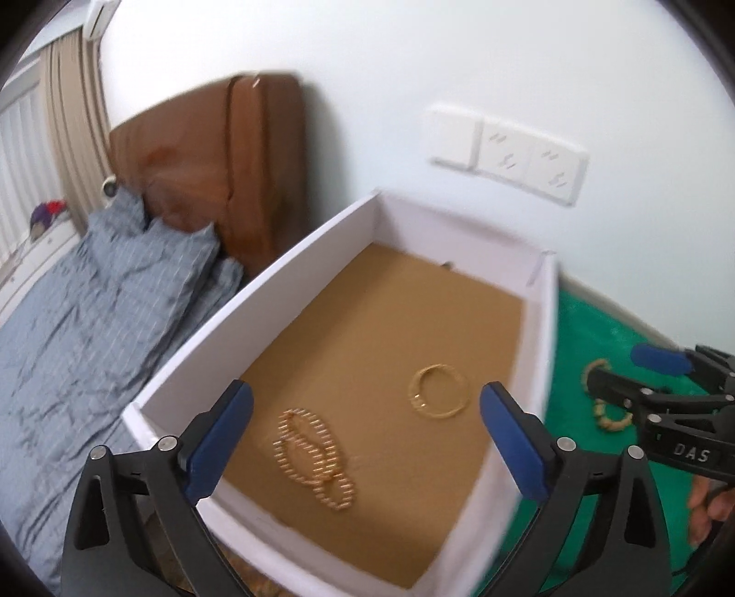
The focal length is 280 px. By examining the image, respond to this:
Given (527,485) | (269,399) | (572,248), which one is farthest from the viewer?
(572,248)

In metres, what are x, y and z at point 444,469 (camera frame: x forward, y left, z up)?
(0.249, -0.084, -0.172)

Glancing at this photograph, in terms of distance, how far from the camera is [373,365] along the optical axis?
33.7cm

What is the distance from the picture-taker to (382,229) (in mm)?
488

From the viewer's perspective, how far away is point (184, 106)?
1.573 ft

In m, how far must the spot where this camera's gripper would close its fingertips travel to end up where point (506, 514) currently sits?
0.152

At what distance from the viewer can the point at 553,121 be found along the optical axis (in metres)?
0.271

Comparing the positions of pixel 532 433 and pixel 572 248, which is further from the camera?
pixel 572 248

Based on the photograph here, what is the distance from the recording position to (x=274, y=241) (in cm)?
56.4

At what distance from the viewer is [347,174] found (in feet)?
1.766

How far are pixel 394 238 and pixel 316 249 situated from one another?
0.578ft

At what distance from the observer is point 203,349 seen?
0.809ft

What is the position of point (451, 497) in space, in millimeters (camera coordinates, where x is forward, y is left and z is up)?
(228, -89, -196)

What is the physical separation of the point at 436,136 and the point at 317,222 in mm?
368

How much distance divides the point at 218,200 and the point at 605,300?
2.762 ft

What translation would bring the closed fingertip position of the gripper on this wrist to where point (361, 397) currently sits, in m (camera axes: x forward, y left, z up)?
(0.178, 0.003, -0.071)

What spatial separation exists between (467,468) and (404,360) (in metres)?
0.151

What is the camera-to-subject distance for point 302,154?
523 mm

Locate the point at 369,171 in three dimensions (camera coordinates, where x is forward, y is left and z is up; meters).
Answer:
(0.506, -0.011, 0.252)

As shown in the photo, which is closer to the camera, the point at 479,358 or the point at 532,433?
the point at 532,433

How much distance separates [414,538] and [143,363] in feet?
2.388

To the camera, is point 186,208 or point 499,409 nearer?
point 499,409

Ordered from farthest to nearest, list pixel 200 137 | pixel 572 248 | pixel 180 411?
pixel 200 137 > pixel 572 248 > pixel 180 411

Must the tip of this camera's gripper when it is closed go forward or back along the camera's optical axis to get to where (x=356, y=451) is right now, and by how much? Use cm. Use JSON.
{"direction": "forward", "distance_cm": 13.4}

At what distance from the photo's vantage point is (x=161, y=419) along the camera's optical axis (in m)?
0.211

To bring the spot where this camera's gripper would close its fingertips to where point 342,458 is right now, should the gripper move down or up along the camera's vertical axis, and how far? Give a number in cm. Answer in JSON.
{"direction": "down", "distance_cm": 12.4}

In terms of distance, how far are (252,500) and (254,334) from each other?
190mm
